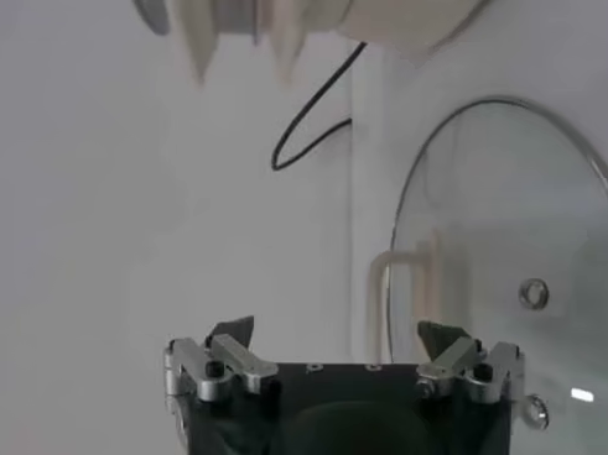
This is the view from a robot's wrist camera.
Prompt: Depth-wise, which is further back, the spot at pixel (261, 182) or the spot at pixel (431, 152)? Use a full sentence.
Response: Of the spot at pixel (261, 182) and the spot at pixel (431, 152), the one farther from the camera is the spot at pixel (261, 182).

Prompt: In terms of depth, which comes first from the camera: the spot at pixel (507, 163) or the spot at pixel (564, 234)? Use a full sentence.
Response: Comparing how far the spot at pixel (507, 163) and the spot at pixel (564, 234) are from the camera, the nearer is the spot at pixel (564, 234).

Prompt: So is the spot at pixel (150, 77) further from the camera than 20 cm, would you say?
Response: yes

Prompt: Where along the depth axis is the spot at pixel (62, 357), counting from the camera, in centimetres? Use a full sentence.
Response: The spot at pixel (62, 357) has a depth from the camera of 53.4 cm.

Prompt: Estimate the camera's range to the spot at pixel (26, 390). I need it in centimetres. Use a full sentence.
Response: The estimated depth of the spot at pixel (26, 390) from the camera is 53.1 cm.

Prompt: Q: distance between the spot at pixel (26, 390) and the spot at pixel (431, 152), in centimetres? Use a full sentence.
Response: Taking depth into account, the spot at pixel (26, 390) and the spot at pixel (431, 152) are 57.3 cm apart.

